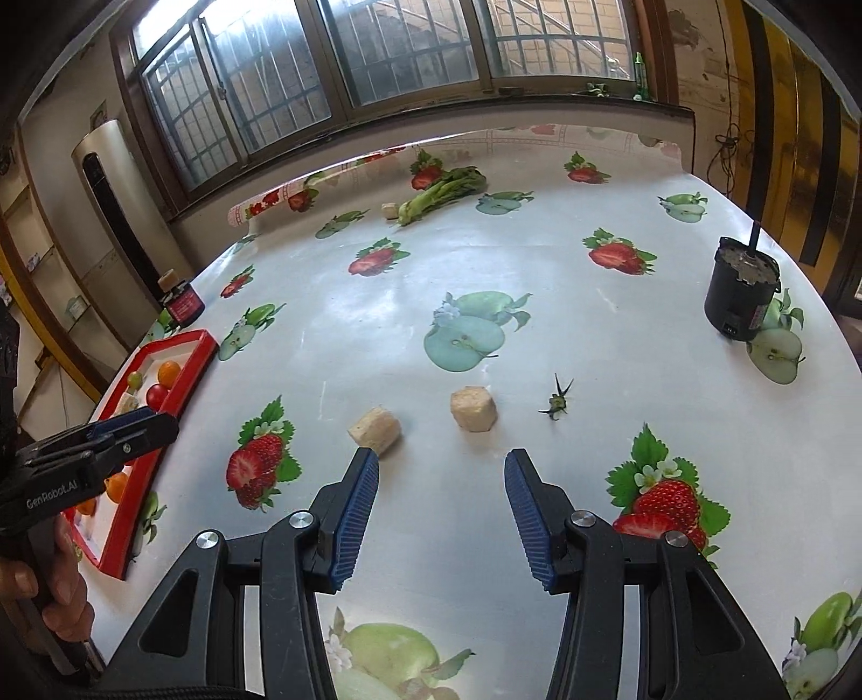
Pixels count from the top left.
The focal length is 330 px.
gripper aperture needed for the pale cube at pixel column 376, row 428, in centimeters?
Just about 2.8 centimeters.
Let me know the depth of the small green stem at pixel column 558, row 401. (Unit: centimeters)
Looks like 19.6 centimeters.
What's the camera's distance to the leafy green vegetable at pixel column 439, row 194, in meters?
0.429 meters.
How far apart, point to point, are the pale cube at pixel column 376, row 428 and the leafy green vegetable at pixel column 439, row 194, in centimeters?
~37.7 centimeters
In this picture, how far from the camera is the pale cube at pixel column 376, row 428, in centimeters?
18.8 centimeters.
